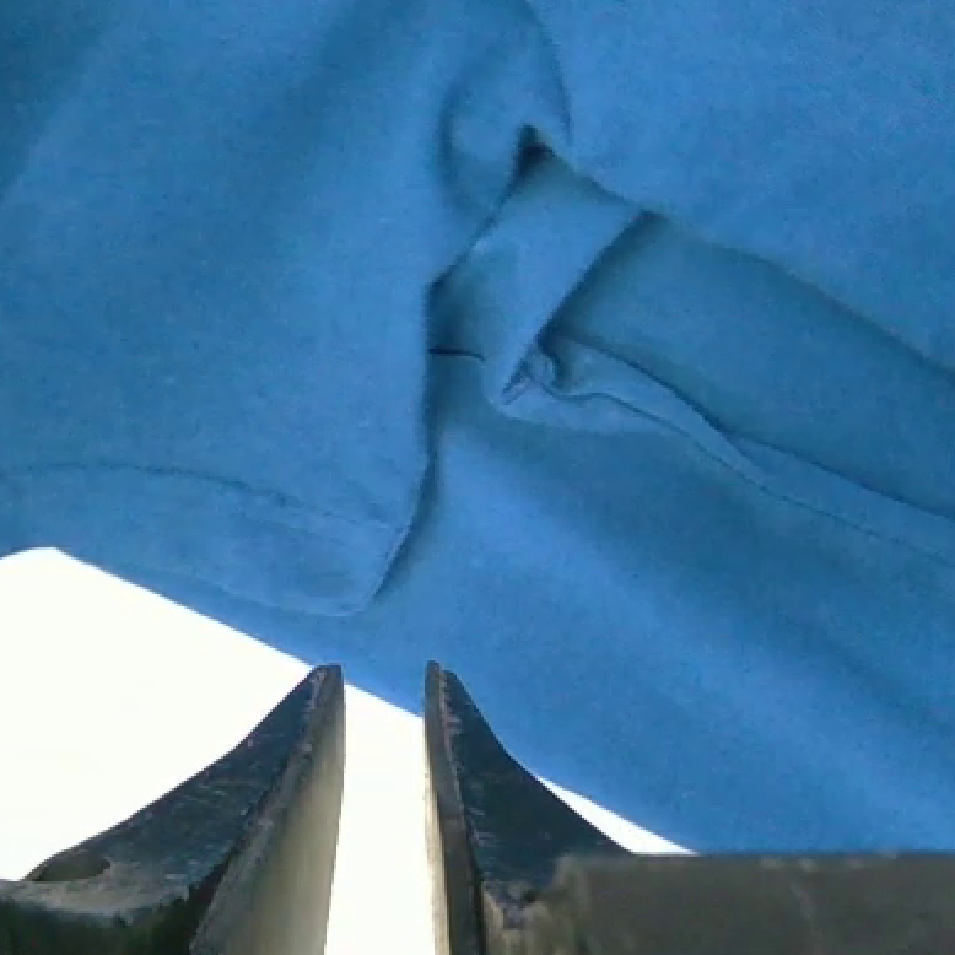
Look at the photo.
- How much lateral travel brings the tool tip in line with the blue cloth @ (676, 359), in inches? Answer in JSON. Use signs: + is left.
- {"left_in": -2.3}
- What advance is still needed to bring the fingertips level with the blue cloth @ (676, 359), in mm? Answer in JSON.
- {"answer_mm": 77}
